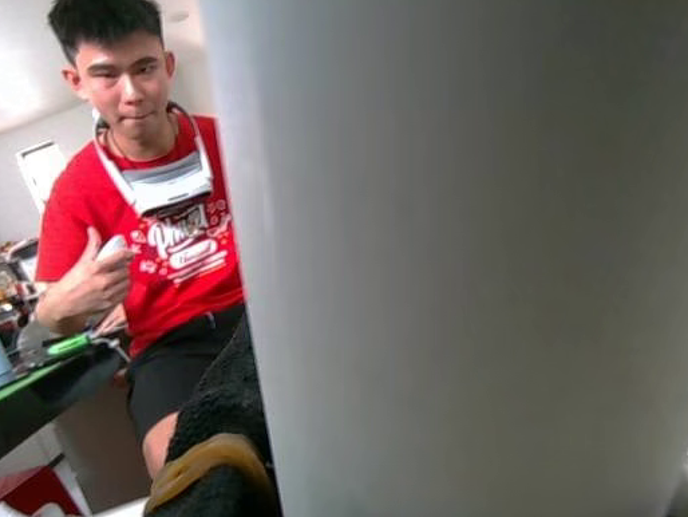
What's the camera depth reading for the surface at (502, 370), in centimetres? Format: JSON
Answer:
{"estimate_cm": 5.3}
Work out how far the red shirt located at (143, 256) is from the camera's viewpoint. [centimetres] Format: JSON
Answer:
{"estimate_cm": 101.7}
How far away does the surface at (181, 206) sit from the point where this was shot, in centimetres? Format: JSON
Answer:
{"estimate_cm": 101.4}
